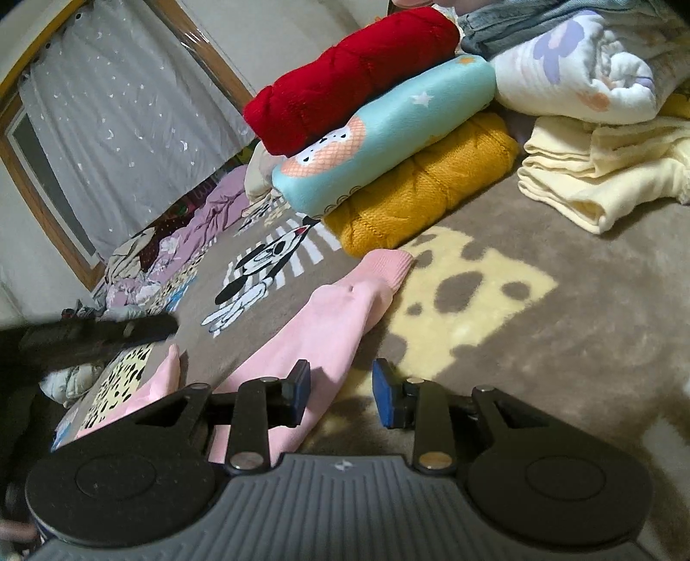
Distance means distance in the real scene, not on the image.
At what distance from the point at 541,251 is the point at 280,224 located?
0.52 metres

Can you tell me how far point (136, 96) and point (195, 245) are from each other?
1.02 meters

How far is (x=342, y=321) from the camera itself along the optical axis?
16.1cm

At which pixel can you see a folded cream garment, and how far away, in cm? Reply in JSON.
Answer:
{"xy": [603, 181], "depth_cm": 11.9}

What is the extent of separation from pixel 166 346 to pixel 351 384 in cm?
40.8

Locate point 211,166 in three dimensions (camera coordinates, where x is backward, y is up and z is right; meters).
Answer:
(-1.532, 0.659, -0.683)

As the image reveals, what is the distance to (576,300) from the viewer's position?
0.360 ft

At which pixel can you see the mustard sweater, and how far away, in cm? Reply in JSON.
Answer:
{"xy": [427, 190], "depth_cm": 22.4}

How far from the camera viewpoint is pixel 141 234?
4.923 feet

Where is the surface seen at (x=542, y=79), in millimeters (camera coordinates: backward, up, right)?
(-115, 109, 105)

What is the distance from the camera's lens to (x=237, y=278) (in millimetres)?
470

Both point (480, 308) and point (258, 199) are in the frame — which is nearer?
point (480, 308)

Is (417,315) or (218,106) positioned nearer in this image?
(417,315)

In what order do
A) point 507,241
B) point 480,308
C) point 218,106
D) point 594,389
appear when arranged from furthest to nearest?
1. point 218,106
2. point 507,241
3. point 480,308
4. point 594,389

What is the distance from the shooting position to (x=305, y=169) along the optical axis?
0.697 ft

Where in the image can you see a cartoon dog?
(254,276)

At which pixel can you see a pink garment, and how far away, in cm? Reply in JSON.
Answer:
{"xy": [327, 319], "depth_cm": 17.1}

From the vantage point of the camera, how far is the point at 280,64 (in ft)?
4.80

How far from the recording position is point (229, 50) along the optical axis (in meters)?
1.36

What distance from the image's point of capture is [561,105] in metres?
0.12

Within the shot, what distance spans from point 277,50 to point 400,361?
1.93m
